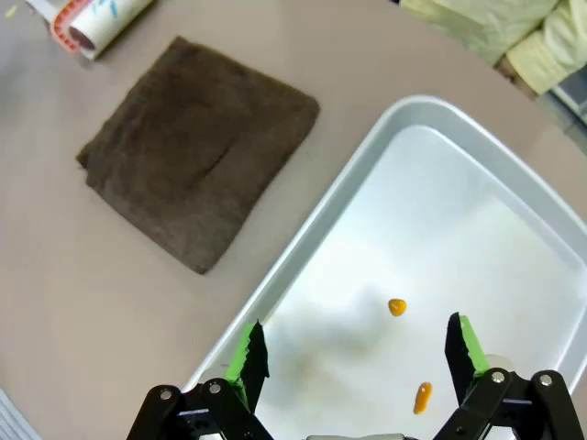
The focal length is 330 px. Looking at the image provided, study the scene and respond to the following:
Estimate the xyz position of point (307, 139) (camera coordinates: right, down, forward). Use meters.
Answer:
(0.015, -0.072, 0.261)

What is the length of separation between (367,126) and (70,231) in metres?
0.274

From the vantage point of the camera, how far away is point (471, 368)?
8.7 centimetres

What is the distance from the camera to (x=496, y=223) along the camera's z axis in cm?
24.6

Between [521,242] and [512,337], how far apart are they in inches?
3.25

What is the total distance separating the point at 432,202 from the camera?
0.251 meters

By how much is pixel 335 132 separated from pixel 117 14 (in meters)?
0.248

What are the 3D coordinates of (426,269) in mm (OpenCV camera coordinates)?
(107, 30, 242)

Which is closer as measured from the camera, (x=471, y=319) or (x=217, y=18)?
(x=471, y=319)

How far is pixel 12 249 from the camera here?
0.840ft

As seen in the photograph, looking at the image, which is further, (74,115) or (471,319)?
(74,115)

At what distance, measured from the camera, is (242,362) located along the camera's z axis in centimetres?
10.3

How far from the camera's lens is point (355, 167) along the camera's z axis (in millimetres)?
234

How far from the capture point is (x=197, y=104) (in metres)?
0.262

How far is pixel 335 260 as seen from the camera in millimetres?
246

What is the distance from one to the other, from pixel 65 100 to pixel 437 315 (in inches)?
16.04

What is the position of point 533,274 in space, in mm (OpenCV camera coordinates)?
(215, 39, 237)

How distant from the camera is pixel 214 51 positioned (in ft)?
0.892

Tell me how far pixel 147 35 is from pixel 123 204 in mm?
187

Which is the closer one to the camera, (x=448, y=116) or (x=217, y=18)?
(x=448, y=116)

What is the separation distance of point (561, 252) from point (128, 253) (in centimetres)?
38.6
